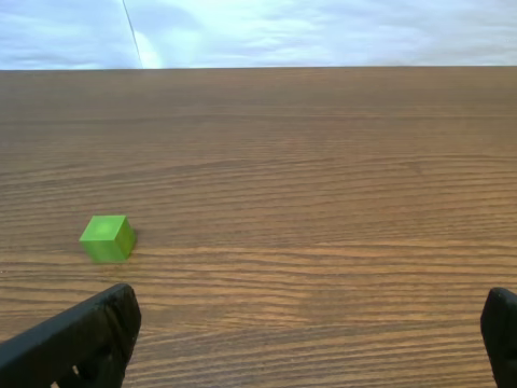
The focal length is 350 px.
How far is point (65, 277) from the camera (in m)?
0.27
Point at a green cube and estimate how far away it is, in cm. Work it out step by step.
Position in the image: (108, 238)
Opposite edges: (107, 216), (107, 262)
Span in the image = 262 - 216 = 46 px
True span ≈ 3.7 cm
Depth = focal length * true span / span in the image = 350 * 3.7 / 46 = 28.2 cm
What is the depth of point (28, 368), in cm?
6.4
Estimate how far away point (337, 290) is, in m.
0.26
